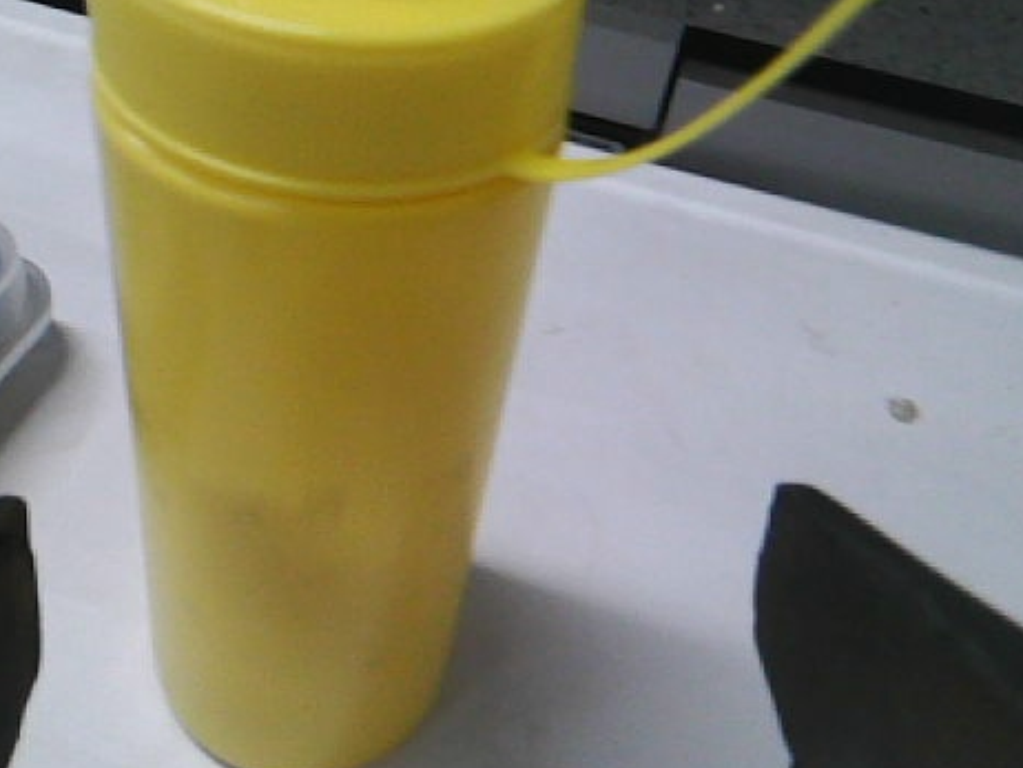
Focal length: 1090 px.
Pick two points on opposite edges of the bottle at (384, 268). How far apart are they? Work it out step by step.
Real span ≈ 5.6 cm
Edges: (119, 293), (536, 255)
Span in the image = √((536 − 119)² + (293 − 255)²) = 419 px
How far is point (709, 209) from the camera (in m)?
0.377
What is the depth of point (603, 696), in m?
0.235
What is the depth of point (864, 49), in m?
0.339
